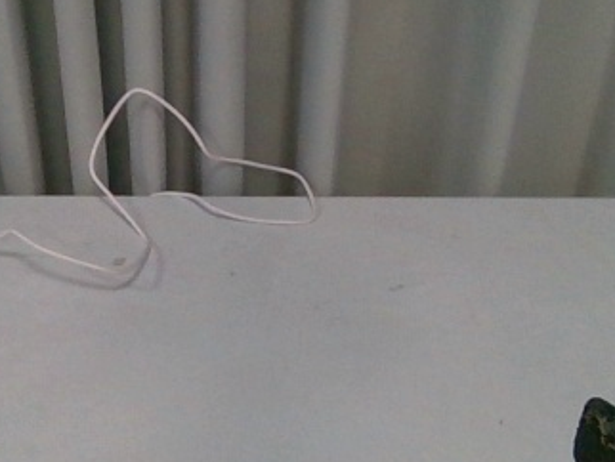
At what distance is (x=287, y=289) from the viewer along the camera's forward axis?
486 millimetres

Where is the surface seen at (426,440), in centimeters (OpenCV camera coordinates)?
(5.7, 10.2, 38.2)

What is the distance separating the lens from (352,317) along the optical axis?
465 mm

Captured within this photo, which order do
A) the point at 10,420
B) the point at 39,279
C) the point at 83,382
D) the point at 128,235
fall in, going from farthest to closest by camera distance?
the point at 128,235, the point at 39,279, the point at 83,382, the point at 10,420

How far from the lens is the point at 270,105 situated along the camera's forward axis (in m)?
0.610

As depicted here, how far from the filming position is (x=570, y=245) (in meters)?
0.560

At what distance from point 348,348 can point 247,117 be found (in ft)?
0.775

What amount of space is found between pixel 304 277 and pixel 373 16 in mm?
214

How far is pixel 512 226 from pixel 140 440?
32.9cm

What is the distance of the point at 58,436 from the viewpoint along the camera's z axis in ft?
1.185

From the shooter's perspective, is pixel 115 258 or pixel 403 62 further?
pixel 403 62

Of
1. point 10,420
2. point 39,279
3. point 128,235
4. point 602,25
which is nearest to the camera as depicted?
point 10,420

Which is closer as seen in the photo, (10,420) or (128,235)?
(10,420)

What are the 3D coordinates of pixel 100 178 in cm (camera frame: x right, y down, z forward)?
(-16.3, -4.1, 58.4)

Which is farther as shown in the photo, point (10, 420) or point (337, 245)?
point (337, 245)

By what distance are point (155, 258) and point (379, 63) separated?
237mm

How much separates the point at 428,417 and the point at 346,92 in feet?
0.943

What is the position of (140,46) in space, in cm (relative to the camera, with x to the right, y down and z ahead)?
(-12.1, -13.4, 54.2)

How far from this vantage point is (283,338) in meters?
0.441

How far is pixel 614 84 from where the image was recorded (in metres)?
0.634

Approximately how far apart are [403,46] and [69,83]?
259 millimetres

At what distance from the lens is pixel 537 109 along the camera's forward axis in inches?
24.59

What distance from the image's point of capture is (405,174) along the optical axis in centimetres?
66.9
